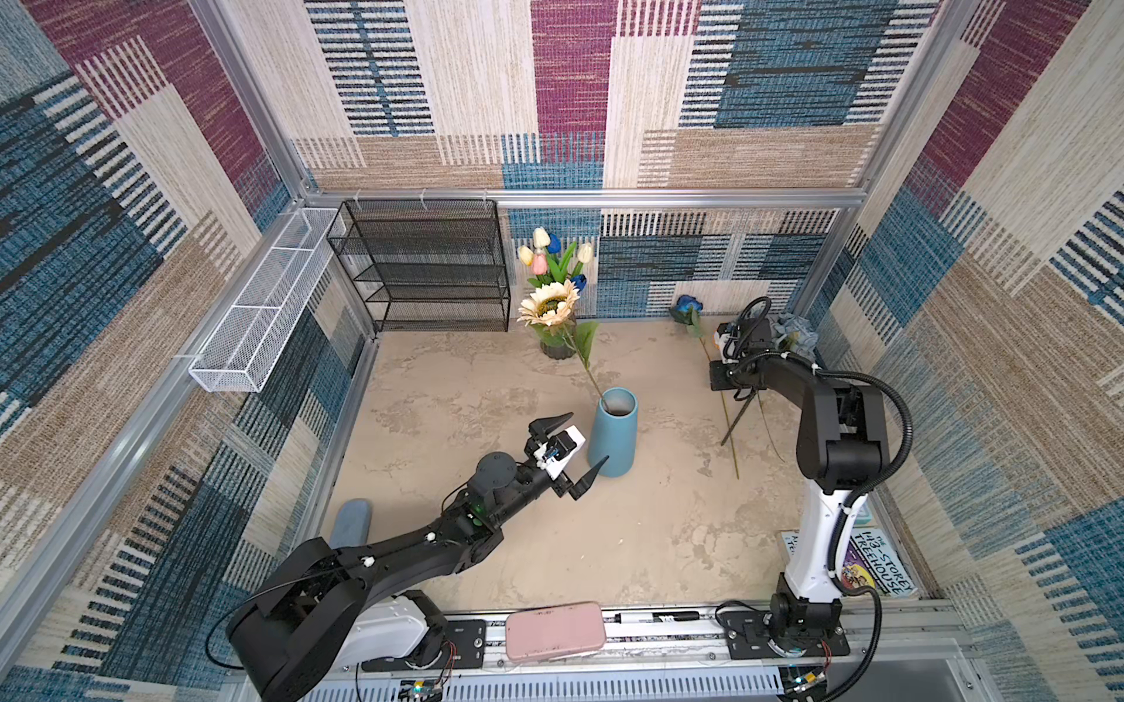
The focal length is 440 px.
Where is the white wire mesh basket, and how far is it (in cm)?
(278, 291), 101.8 cm
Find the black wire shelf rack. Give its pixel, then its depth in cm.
(415, 265), 113.0 cm
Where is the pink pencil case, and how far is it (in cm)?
(533, 634), 73.7 cm
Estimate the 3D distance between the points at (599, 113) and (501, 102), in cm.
18.6
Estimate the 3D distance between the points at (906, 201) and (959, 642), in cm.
80.0
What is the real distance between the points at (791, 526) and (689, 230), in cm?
69.5
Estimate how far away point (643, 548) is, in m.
0.854
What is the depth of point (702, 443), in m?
0.998
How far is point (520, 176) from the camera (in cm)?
95.5
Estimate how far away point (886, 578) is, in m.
0.792
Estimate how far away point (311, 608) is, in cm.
48.6
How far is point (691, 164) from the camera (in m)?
0.946
